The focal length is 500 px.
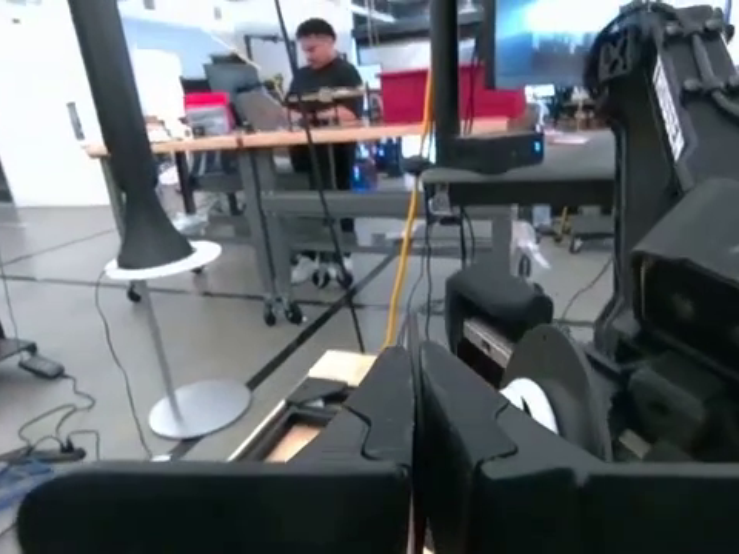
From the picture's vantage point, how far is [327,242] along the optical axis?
2616 millimetres

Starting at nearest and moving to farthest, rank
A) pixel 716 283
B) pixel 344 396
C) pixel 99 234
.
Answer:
pixel 716 283, pixel 344 396, pixel 99 234

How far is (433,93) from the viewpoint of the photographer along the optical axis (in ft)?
2.897

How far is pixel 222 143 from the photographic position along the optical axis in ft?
7.814

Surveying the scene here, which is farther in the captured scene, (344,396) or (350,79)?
(350,79)

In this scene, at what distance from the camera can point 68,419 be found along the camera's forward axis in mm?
1960

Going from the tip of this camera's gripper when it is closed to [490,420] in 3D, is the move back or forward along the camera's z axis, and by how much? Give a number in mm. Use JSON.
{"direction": "back", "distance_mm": 40}

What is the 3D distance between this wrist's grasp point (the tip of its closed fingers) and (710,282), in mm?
82

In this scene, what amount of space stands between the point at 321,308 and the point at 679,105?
2.530 meters

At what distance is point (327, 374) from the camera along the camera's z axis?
702mm

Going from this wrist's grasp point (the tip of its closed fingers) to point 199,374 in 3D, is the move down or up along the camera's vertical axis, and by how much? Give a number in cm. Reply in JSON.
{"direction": "down", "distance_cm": 41.8}

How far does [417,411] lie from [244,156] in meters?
2.507

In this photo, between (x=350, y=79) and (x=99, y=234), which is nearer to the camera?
(x=350, y=79)

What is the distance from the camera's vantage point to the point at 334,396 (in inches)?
24.69

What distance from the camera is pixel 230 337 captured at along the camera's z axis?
8.348 feet

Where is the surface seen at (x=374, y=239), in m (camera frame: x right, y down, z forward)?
(0.025, -0.188, 2.506)

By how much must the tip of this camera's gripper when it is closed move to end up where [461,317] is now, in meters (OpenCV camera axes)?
(0.031, -0.002, 0.108)

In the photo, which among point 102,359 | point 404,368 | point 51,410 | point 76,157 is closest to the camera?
point 404,368

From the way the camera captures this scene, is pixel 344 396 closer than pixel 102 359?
Yes

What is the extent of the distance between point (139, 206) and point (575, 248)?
8.906 ft

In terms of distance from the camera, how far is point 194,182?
3.415 meters

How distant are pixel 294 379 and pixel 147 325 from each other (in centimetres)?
114.8

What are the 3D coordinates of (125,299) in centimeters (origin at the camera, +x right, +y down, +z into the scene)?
(-158.2, 14.5, 319.1)

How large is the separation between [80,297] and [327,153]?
203.6 centimetres

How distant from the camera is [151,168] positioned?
1.646 m

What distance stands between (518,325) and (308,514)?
17.8 centimetres

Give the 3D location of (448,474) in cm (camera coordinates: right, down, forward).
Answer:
(1.1, 2.9, 7.2)
